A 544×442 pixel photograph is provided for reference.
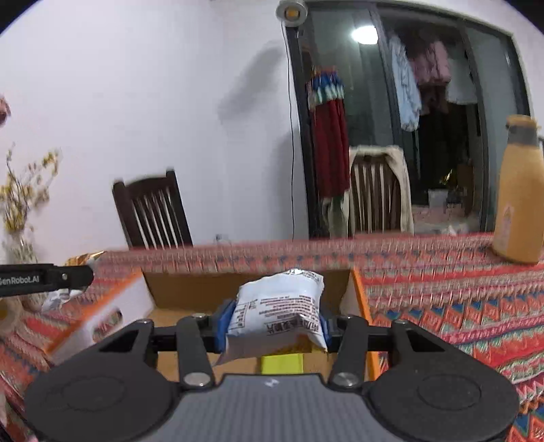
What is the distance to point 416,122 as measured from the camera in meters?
1.93

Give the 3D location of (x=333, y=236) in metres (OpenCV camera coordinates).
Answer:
(0.377, -0.053, 1.561)

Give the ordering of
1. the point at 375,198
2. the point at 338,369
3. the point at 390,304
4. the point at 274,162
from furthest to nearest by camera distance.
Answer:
the point at 274,162, the point at 375,198, the point at 390,304, the point at 338,369

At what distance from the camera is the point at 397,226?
145.5cm

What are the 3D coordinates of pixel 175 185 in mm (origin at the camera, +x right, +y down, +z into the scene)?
(-470, -288, 1130)

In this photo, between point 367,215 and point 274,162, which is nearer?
point 367,215

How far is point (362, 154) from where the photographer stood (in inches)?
54.12

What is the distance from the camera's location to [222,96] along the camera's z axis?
1624 millimetres

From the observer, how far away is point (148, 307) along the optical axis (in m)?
0.36

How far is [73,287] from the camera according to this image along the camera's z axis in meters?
0.13

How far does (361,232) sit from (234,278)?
133.0 cm

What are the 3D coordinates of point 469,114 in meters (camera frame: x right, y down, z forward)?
(2.754, -1.831, 2.374)

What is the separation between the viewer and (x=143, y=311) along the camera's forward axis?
1.161 ft

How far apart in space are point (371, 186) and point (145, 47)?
4.826 feet

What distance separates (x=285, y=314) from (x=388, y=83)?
6.820 ft

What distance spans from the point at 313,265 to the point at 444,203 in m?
3.45

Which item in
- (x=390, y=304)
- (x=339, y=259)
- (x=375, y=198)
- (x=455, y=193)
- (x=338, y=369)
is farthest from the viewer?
(x=455, y=193)

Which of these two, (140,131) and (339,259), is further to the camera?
(140,131)

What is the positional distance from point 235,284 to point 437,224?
306.4 centimetres

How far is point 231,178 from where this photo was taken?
71.76 inches

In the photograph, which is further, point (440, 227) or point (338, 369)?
point (440, 227)

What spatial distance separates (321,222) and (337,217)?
19.3 centimetres

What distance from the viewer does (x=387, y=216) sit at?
4.742ft
